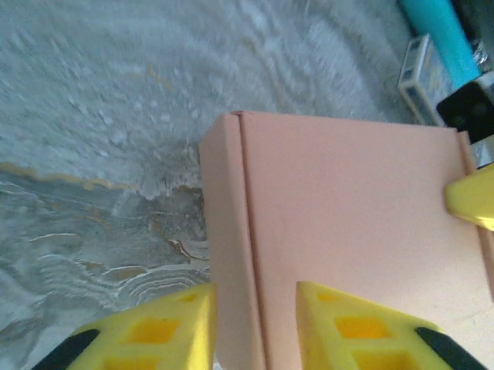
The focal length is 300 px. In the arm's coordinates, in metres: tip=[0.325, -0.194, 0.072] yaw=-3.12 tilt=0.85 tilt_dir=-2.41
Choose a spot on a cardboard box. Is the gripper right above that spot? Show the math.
Cardboard box: pixel (332, 202)
Where the gripper would land: (172, 269)
Error right in the image ~ 0.046 m
Error up in the image ~ 0.030 m
Image right, in the arm's axes = (cos(yaw), sin(yaw)) = (cos(-3.12), sin(-3.12)) = (-1.000, -0.022)
Image up, in the arm's axes = (-sin(yaw), cos(yaw)) = (0.022, -1.000)
Move = error right * image right + error up * image up = 0.046 * (-1.000, -0.022) + 0.030 * (0.022, -1.000) = (-0.045, -0.031) m
Goal = tip + move = (0.325, -0.194) + (-0.045, -0.031) = (0.280, -0.225) m
Length of the move = sqrt((-0.045)**2 + (-0.031)**2) = 0.055 m
Lined up (within 0.02 m)? 0.055 >= 0.02, so no
